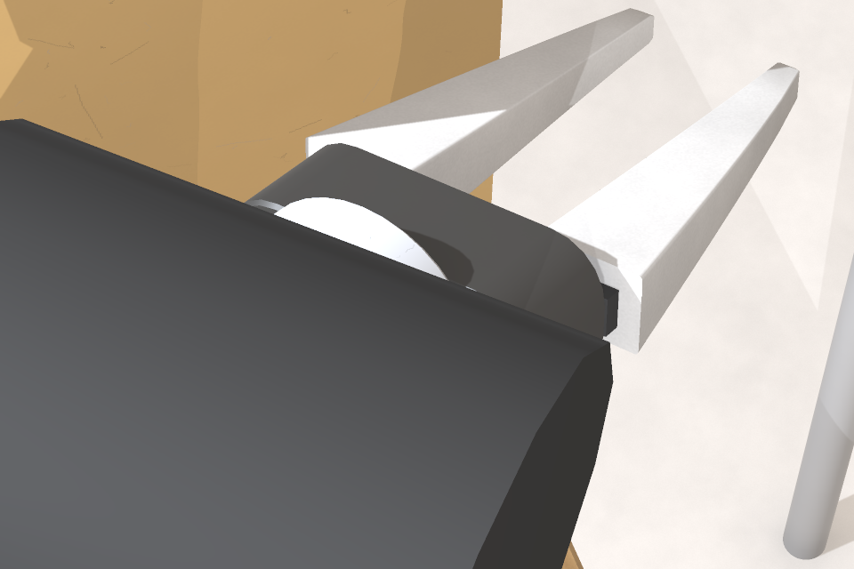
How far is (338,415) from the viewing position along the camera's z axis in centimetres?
44.3

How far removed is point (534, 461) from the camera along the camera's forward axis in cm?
45.0

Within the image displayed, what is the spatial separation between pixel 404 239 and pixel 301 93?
175 mm

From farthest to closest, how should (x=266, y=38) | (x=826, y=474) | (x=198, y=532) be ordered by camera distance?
(x=826, y=474) > (x=266, y=38) > (x=198, y=532)

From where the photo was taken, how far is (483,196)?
0.969m

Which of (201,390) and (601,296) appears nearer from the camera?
(201,390)

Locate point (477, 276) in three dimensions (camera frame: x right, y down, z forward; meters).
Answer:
(0.012, -0.002, 0.723)

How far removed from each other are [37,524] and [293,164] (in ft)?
1.560

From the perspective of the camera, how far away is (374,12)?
0.863 meters

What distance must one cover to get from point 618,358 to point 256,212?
5.058 ft

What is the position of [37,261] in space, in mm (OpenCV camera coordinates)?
(-58, -3, 456)

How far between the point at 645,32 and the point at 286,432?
0.431m

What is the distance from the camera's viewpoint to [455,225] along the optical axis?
74.0 centimetres

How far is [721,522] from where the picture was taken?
1957 millimetres

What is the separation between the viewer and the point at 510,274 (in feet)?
2.378

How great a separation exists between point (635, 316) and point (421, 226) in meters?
0.057

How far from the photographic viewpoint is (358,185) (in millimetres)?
754

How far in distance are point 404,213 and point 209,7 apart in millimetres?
118

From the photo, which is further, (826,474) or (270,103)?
(826,474)

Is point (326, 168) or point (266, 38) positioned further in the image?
point (266, 38)

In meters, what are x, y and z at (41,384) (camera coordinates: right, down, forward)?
(-0.056, 0.015, 0.445)

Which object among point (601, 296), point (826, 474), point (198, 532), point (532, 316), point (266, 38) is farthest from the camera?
point (826, 474)

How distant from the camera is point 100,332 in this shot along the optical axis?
449 mm
